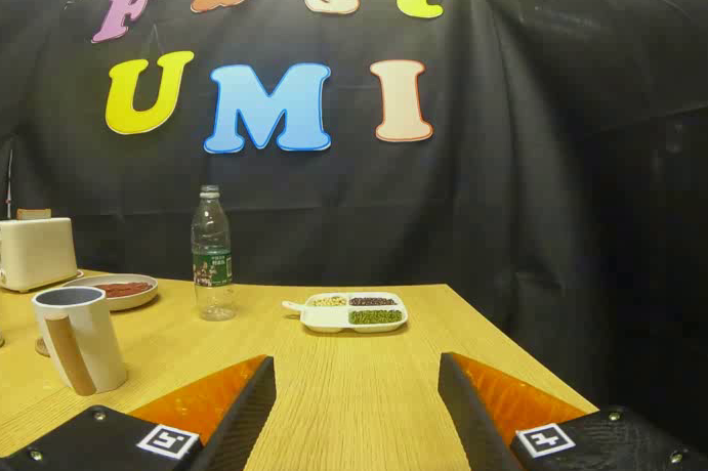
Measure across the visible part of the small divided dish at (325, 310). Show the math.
Physical size ≈ 15.2 cm
Opposite edges: (298, 312), (407, 312)
Apparent size = 407 - 298 = 109 px
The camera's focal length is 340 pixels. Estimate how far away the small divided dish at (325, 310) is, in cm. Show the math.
Depth = focal length × physical size / apparent size = 340 × 15.2 / 109 = 47.4 cm
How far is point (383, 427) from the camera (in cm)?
21.5
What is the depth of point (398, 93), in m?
0.919
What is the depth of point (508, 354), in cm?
33.7
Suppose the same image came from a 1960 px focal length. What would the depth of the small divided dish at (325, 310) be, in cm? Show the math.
Depth = focal length × physical size / apparent size = 1960 × 15.2 / 109 = 273.3 cm
